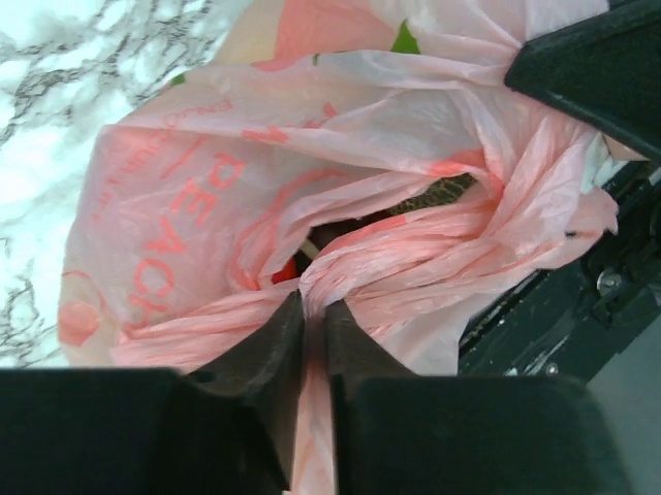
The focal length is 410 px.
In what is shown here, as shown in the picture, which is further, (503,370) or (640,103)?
(503,370)

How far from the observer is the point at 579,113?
117 mm

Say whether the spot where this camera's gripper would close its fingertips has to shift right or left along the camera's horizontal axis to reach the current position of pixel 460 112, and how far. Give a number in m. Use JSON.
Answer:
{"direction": "right", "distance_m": 0.048}

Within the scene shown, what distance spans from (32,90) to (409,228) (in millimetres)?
235

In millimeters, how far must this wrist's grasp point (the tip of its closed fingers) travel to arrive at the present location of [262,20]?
202

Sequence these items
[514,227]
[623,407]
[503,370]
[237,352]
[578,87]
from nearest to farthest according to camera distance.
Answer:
[237,352]
[578,87]
[514,227]
[503,370]
[623,407]

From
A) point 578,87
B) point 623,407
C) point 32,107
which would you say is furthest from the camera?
point 623,407

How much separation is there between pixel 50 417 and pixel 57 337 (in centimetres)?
26.8

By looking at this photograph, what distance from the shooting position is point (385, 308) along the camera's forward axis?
14.4cm

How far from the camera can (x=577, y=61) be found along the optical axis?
0.109 m

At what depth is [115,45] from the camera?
239 millimetres

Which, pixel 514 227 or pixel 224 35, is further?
pixel 224 35

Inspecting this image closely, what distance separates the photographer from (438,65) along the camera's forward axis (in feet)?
0.425

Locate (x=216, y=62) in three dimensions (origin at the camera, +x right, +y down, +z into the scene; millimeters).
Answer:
(-75, -122, 256)

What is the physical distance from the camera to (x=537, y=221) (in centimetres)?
13.6

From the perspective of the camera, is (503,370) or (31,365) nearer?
(31,365)

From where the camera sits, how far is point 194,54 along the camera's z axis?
253 millimetres

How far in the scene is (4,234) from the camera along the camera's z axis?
235 mm

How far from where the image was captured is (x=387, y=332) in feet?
0.490

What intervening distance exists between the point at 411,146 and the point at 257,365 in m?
0.093

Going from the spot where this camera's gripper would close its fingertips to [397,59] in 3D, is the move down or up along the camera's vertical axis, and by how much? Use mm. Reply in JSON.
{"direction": "up", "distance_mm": 83}

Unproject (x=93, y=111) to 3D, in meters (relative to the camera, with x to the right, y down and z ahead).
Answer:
(-0.144, -0.085, 0.240)

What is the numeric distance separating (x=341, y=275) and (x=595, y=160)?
1.114 ft

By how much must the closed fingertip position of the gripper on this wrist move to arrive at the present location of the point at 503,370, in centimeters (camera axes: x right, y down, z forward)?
(15.9, 8.7, 21.1)

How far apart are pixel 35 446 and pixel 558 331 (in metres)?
0.417

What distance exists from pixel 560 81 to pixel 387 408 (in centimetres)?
11.9

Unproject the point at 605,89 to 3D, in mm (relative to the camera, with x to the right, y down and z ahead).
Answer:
(75, -45, 111)
